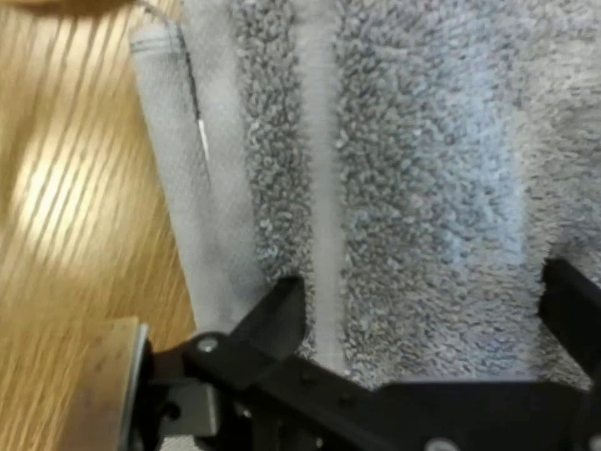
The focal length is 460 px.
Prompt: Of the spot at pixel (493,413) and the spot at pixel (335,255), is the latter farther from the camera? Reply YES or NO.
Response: YES

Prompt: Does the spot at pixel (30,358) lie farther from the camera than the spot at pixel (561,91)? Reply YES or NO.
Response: YES

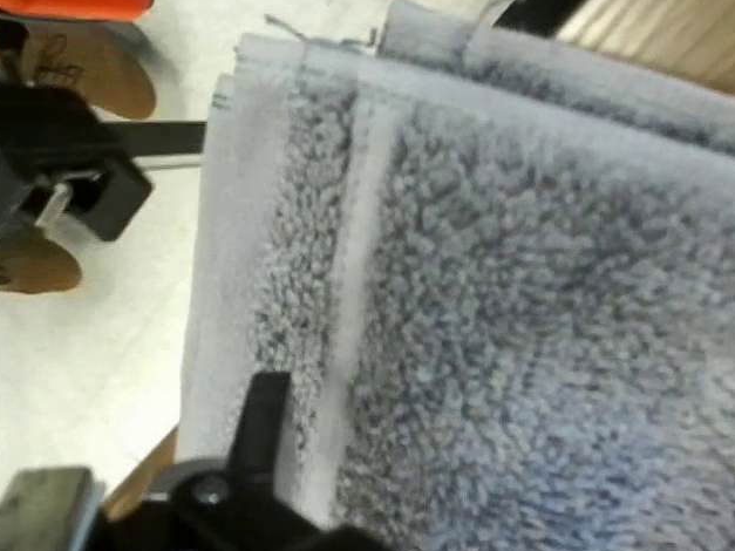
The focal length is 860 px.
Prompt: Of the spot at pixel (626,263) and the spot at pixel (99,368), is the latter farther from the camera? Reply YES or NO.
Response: YES

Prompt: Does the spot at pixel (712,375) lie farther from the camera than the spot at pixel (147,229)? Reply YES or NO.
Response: NO

